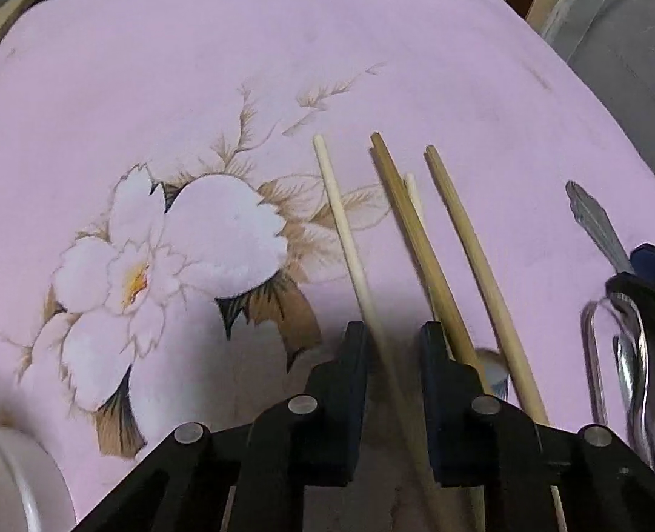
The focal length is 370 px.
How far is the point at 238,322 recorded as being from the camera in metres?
0.121

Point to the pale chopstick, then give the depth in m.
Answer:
(348,248), 0.136 m

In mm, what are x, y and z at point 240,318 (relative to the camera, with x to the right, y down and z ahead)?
(-30, 18, 122)

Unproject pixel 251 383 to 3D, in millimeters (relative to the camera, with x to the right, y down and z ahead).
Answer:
(-25, 37, 114)

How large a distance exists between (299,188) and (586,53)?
90.0 centimetres

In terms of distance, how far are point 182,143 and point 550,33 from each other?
2.852 feet

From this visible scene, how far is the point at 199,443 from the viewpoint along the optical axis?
0.236 feet

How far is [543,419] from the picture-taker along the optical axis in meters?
0.107

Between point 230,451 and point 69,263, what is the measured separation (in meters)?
0.107

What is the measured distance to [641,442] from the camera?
3.84 inches

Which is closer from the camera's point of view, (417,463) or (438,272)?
(417,463)

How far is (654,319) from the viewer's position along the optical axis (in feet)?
0.345

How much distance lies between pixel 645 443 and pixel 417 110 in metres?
0.186

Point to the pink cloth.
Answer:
[448, 31]

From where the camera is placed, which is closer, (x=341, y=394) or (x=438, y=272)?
(x=341, y=394)

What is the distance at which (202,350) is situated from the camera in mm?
117

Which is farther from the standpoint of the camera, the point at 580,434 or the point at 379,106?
the point at 379,106

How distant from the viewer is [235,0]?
198 millimetres

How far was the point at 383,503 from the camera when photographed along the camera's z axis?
0.101m
